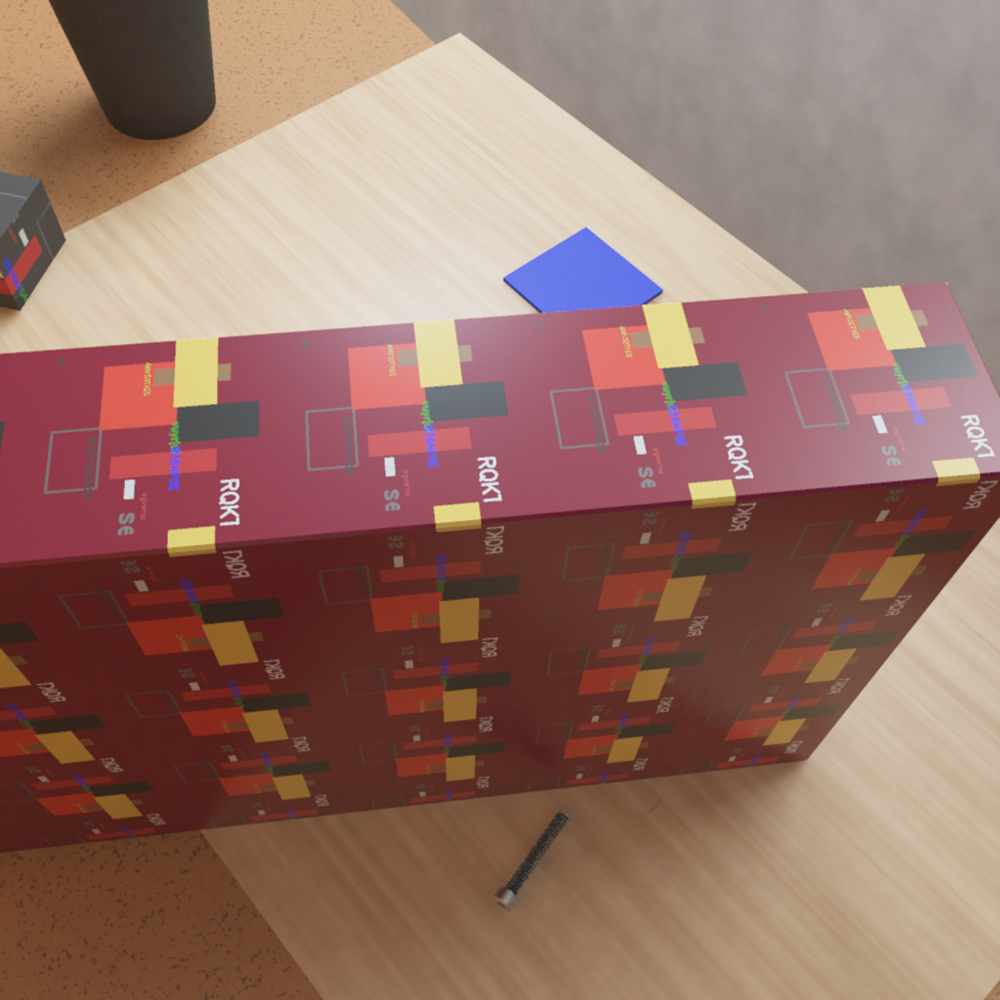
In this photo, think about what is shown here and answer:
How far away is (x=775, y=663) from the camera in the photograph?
31.0 cm

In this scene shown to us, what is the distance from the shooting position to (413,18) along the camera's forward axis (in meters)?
1.25

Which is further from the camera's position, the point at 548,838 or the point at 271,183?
the point at 271,183

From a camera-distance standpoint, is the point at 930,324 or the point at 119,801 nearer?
the point at 930,324

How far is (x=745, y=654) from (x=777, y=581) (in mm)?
43

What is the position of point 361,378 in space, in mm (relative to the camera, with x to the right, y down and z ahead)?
(-31, -27, 244)

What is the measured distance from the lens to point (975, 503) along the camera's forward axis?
0.24m

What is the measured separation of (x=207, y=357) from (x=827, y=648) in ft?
0.60

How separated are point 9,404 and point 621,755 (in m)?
0.22

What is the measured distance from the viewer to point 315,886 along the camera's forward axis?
14.39 inches

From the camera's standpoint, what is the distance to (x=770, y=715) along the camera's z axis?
347 millimetres

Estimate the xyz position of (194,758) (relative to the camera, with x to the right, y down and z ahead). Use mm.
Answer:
(-88, 75, 317)

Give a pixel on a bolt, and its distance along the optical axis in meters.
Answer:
(530, 863), 0.366 meters

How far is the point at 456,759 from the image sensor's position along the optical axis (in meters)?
0.34

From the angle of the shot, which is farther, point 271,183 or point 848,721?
point 271,183

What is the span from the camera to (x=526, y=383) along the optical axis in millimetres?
244

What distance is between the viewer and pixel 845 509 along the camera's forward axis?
0.785ft

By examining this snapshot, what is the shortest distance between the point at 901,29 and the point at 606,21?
1.061 feet
